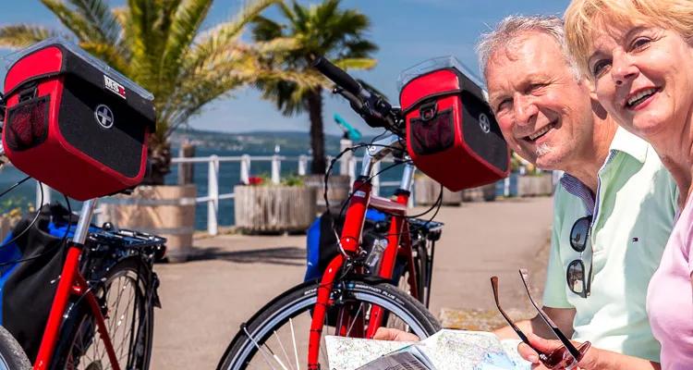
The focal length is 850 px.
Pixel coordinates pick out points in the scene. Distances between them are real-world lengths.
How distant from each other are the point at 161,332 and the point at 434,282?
2.96 meters

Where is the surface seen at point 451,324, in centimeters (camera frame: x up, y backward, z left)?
(-80, -493, -61)

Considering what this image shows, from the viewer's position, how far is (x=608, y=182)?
2.14 m

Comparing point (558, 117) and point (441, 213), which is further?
point (441, 213)

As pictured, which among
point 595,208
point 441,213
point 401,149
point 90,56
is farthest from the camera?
point 441,213

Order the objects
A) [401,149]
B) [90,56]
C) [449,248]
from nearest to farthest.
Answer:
[90,56]
[401,149]
[449,248]

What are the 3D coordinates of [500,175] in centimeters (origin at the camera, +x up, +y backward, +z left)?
(4, -308, -56)

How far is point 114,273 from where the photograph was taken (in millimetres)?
3246

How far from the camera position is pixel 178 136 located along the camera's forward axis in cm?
1143

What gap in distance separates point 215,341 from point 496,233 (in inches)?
306

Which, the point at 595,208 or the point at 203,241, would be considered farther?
the point at 203,241

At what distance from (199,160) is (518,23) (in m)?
10.2

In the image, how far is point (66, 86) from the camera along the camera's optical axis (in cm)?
250

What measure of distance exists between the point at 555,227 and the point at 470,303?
450 cm

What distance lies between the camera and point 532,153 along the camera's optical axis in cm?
226

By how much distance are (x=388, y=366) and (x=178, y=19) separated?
10.0 m

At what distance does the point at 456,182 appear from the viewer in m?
3.00

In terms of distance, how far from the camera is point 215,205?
12664 mm

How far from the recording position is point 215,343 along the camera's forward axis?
18.2 feet

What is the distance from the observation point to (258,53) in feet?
41.7

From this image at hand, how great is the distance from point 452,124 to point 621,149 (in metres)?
0.82

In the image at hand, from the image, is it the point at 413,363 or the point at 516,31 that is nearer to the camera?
the point at 413,363

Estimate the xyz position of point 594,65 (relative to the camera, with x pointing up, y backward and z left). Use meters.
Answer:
(0.24, -1.69, -0.49)
